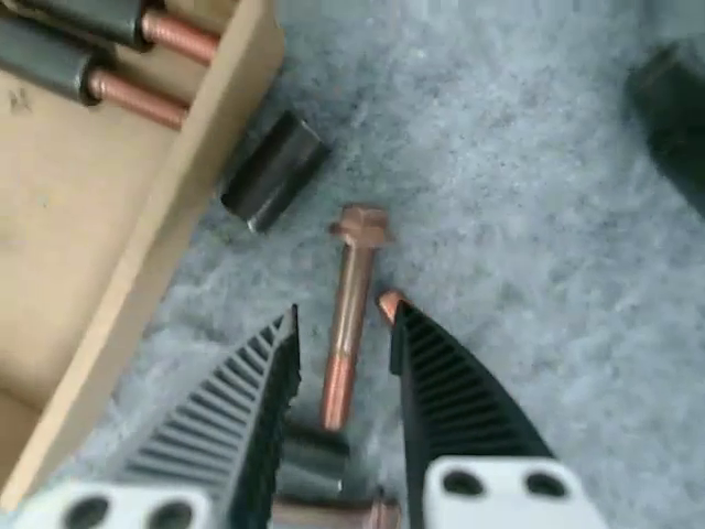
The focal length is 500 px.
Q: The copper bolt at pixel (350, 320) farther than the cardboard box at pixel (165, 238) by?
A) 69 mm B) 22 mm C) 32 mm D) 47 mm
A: B) 22 mm
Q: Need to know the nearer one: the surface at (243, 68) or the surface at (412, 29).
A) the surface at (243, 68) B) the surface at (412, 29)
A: A) the surface at (243, 68)
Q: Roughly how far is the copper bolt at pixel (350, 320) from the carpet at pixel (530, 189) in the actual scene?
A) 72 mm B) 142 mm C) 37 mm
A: A) 72 mm
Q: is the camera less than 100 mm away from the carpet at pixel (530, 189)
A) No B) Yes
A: A) No
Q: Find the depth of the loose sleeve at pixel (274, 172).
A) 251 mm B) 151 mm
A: B) 151 mm
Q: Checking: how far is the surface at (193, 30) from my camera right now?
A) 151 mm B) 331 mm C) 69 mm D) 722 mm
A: A) 151 mm
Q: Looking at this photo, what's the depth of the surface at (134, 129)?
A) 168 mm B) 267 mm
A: A) 168 mm
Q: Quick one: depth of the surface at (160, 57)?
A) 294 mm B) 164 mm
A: B) 164 mm
